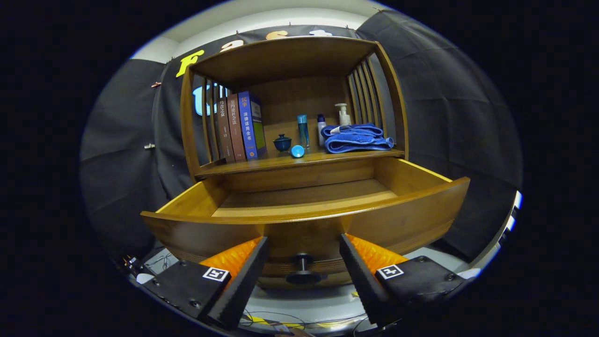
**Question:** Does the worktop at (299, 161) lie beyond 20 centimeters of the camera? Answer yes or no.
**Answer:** Yes

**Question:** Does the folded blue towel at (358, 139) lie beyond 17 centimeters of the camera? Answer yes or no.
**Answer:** Yes

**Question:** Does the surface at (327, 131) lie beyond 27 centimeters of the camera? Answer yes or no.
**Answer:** Yes

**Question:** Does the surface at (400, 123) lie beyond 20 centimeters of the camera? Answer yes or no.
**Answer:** Yes

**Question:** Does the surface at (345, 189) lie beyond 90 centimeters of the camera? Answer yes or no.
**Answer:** No

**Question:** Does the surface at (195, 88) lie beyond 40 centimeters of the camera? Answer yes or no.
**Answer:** Yes

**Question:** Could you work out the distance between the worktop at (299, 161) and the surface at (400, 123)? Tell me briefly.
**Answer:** Around 27.0 centimeters.

